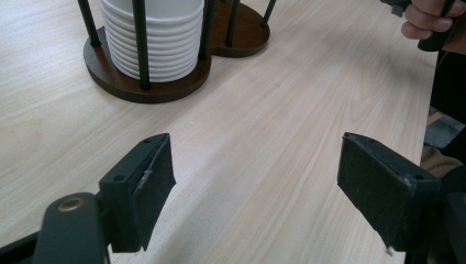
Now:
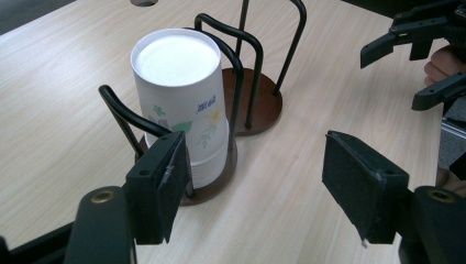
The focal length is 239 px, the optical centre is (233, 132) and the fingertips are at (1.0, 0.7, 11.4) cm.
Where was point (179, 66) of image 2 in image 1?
out of view
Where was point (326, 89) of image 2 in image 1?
[317, 41]
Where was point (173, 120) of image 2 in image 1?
out of view
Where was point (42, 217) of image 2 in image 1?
out of view
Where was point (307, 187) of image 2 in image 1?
[285, 113]
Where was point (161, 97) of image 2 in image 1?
out of view
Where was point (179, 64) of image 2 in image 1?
out of view
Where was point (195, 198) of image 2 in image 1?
[149, 91]
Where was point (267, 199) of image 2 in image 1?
[238, 114]
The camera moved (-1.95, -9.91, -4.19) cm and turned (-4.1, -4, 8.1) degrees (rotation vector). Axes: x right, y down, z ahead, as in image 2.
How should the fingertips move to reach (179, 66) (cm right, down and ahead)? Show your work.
In image 1: out of view, so can't triangulate
Depth by eye ≈ 14.3 cm
Right of the camera = (x − centre x) × depth / focal length = (179 − 233) × 14.3 / 239 = -3.2 cm
Down from the camera = (y − centre y) × depth / focal length = (66 − 132) × 14.3 / 239 = -3.9 cm
From the fingertips = (right, down, depth) − fingertips = (-3.2, -3.9, 14.3) − (1.0, 0.7, 11.4) = (-4.2, -4.6, 2.9) cm
Would the fingertips close on that exact spot? no
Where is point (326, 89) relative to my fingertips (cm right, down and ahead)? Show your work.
In image 1: (317, 41)
Lens distortion: small
Corrected for the turn = (317, 41) rotated by (4.1, 4, -8.1) degrees = (323, 5)
Parallax in y = 5 − 89 = -84 px
Pixels from centre = 5 − 132 = -127 px
Depth = (focal length × move down − pixels from centre × move ahead) / parallax = (239 × (-9.91) − (-127) × (-4.19)) / (-84) = (-2368.49 − 532.13) / (-84) = -2900.62 / (-84) = 34.5 cm
Right of the camera ≈ 13.6 cm
Down from the camera ≈ -6.2 cm
From the fingertips = (right, down, depth) − fingertips = (13.6, -6.2, 34.5) − (1.0, 0.7, 11.4) = (12.6, -6.9, 23.1) cm
Would the fingertips close on that exact spot? no
